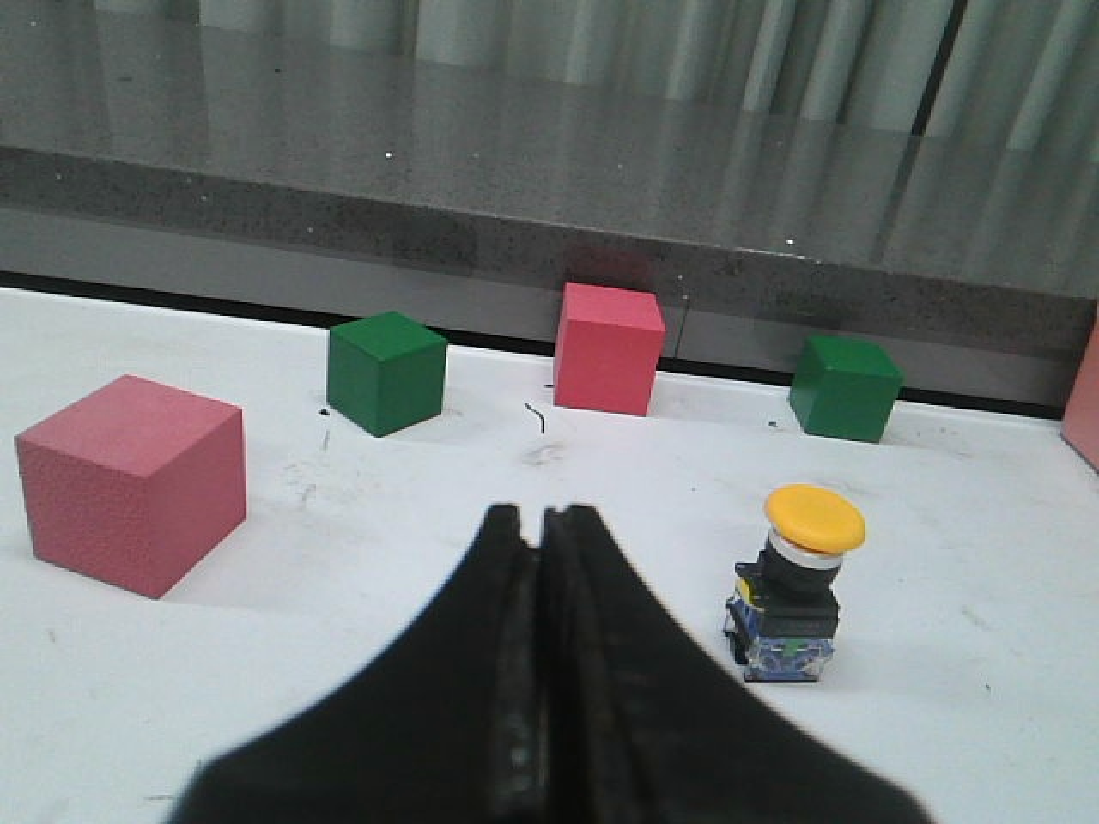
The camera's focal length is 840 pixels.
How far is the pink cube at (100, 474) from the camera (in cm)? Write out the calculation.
Physical span ≈ 9.2 cm
Edge pixels: (18, 450), (242, 515)
Span in pixels = √((242 − 18)² + (515 − 450)²) = 233 px
Distance = focal length × physical span ÷ span in pixels = 840 × 9.2 ÷ 233 = 33.2 cm
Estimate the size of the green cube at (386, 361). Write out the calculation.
Physical span ≈ 7.0 cm
Edge pixels: (386, 313), (386, 433)
Span in pixels = 433 − 313 = 120 px
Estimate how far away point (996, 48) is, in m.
1.114
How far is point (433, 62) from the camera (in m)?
1.110
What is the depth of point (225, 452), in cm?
35.5
